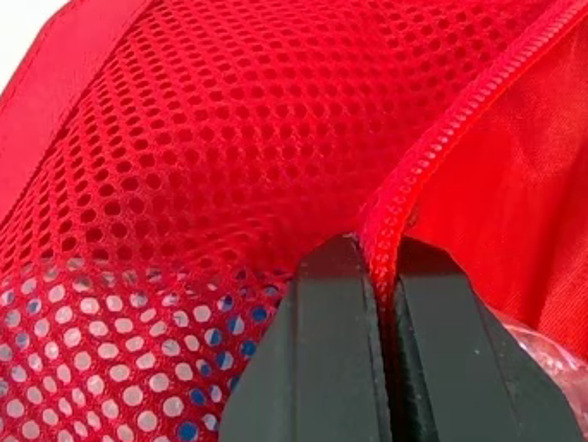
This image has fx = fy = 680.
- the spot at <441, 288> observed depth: 7.4 centimetres
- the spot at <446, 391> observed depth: 6.3 centimetres
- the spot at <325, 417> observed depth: 6.1 centimetres
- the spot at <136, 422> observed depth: 9.4 centimetres
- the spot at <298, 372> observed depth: 6.5 centimetres
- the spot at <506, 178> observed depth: 11.3 centimetres
